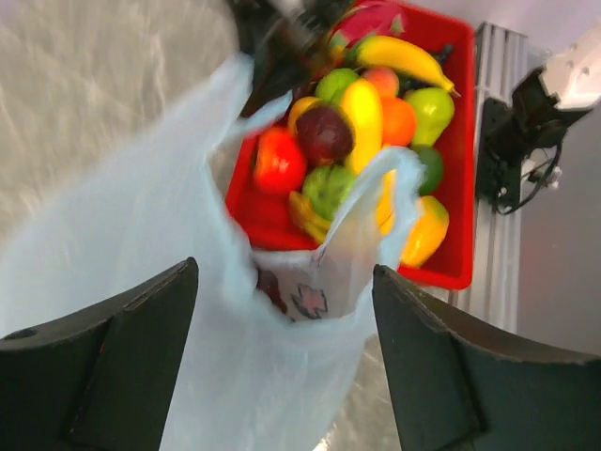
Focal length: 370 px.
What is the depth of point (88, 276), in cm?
41.1
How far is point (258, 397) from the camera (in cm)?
39.8
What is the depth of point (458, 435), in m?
0.072
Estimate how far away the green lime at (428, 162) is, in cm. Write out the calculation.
True span: about 6.1 cm
Edge pixels: (426, 146), (433, 191)
Span in the image = sqrt((433 - 426)^2 + (191 - 146)^2) = 46 px
Distance = focal length * true span / span in the image = 370 * 6.1 / 46 = 49.1 cm
